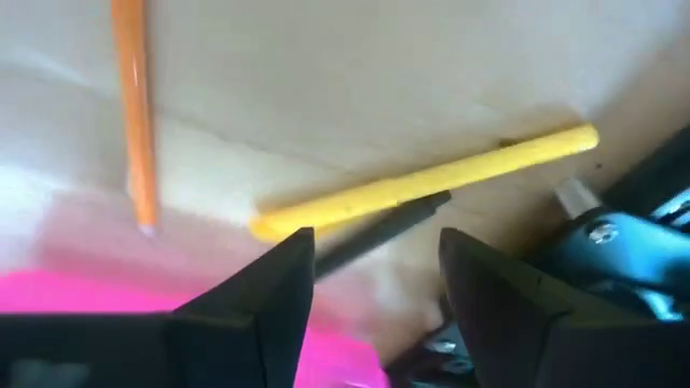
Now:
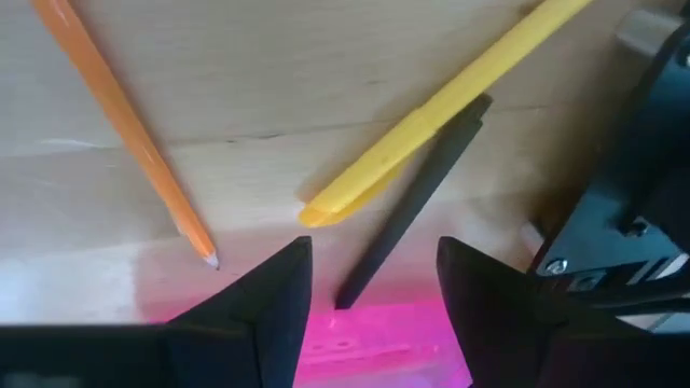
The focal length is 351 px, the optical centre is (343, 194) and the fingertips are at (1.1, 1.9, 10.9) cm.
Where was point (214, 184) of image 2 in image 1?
[184, 165]
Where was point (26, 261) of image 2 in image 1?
out of view
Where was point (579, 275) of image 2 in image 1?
[458, 358]
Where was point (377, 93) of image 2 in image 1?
[365, 152]
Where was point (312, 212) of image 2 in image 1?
[262, 225]
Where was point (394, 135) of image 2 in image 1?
[363, 191]
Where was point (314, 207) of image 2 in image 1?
[266, 221]
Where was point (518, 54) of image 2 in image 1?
[484, 174]
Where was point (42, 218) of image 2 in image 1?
out of view
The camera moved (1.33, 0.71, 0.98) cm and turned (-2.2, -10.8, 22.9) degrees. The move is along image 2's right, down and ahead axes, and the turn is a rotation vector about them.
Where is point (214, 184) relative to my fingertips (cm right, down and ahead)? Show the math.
In image 1: (184, 165)
Lens distortion: small
With the camera's turn undone = (184, 165) rotated by (2.2, 10.8, -22.9) degrees = (255, 202)
Shift in x = 255 - 214 = 41 px
Pixels from centre = 255 - 343 = -88 px
Depth = (focal length × move right - pixels from centre × move ahead) / shift = (351 × 1.33 - (-88) × 0.98) / 41 = (466.83 - (-86.24)) / 41 = 553.07 / 41 = 13.5 cm
Right of the camera = (x - centre x) × depth / focal length = (214 - 343) × 13.5 / 351 = -5.0 cm
Down from the camera = (y - centre y) × depth / focal length = (184 - 194) × 13.5 / 351 = -0.4 cm
From the fingertips = (right, down, depth) - fingertips = (-5.0, -0.4, 13.5) - (1.1, 1.9, 10.9) = (-6.1, -2.3, 2.6) cm
Between the fingers? no
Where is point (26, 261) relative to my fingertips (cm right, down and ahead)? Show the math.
In image 1: out of view, so can't triangulate
Estimated depth ≈ 14.7 cm
Right of the camera ≈ -13.5 cm
Down from the camera ≈ 2.9 cm
From the fingertips = (right, down, depth) - fingertips = (-13.5, 2.9, 14.7) - (1.1, 1.9, 10.9) = (-14.6, 1.0, 3.8) cm
Between the fingers? no
